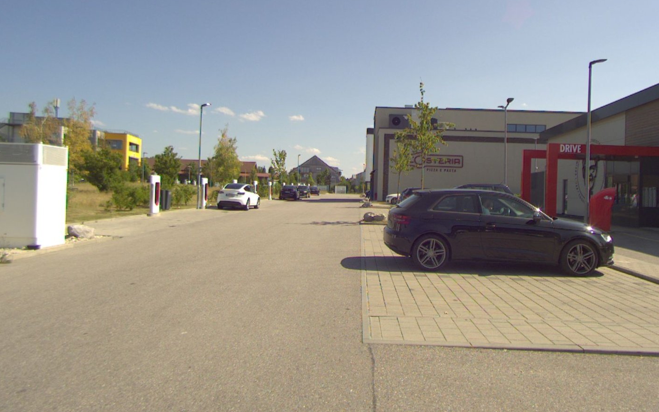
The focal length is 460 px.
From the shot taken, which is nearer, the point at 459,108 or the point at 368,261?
the point at 368,261

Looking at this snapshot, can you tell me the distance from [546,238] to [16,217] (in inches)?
430

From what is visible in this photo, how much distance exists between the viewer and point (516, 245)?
7937mm

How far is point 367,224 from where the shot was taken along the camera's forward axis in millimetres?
16456

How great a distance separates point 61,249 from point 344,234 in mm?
6883

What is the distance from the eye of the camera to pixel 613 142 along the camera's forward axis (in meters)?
23.7

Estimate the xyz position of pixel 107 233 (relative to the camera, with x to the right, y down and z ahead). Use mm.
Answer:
(-6276, 727, 13339)

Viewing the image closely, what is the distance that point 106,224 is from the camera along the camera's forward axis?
52.3 feet

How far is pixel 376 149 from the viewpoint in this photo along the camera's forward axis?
44540mm

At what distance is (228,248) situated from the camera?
10.4m

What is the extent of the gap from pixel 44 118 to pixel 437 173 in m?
38.1

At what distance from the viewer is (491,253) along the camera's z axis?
8.02 metres

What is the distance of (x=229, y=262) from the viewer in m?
8.45

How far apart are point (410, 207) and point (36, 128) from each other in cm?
4647

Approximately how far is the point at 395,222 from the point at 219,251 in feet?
12.9

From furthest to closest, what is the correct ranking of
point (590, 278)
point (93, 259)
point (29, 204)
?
point (29, 204)
point (93, 259)
point (590, 278)

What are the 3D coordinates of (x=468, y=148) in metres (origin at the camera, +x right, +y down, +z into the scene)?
(13.42, -5.32, 43.99)

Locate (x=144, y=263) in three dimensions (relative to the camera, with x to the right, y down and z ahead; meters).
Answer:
(-3.39, 1.00, 8.65)

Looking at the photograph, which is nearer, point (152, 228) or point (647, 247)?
point (647, 247)

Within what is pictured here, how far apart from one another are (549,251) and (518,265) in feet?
2.35

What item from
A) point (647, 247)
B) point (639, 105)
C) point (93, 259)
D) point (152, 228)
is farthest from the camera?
point (639, 105)

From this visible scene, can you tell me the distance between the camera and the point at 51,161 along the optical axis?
1100 centimetres

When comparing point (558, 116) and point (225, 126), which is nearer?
point (558, 116)
